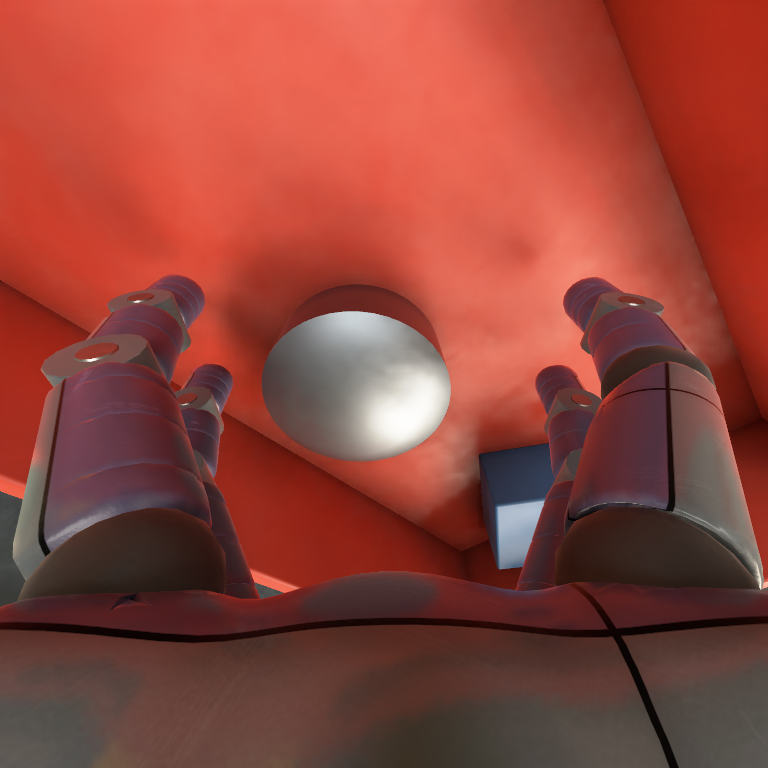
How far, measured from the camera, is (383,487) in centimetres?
26.3

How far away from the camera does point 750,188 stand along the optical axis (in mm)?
110

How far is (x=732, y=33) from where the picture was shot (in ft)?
0.274

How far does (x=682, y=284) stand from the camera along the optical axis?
16.6 centimetres

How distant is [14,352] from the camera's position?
0.148 m

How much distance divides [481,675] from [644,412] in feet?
0.193

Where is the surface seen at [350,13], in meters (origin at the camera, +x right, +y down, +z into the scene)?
(-0.012, -0.128, 0.110)

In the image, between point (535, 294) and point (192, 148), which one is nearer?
point (192, 148)

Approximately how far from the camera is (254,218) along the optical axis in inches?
5.76

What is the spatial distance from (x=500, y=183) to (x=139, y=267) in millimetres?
176

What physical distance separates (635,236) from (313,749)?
20.4 centimetres

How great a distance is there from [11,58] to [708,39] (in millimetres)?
229

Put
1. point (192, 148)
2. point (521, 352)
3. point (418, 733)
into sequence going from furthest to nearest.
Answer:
point (521, 352) > point (192, 148) > point (418, 733)

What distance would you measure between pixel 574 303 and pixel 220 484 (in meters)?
0.201

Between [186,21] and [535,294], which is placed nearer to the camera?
[186,21]

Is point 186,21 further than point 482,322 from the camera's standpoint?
No

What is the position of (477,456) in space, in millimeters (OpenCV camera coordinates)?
(71, 55, 242)

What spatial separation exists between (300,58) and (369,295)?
8.8 cm

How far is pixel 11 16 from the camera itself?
0.359 ft

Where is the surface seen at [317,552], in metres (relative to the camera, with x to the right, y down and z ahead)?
(-0.042, 0.107, 0.203)

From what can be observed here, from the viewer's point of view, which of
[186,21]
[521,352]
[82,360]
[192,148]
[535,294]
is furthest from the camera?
[521,352]

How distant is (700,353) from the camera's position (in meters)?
0.191

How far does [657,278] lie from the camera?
164 millimetres
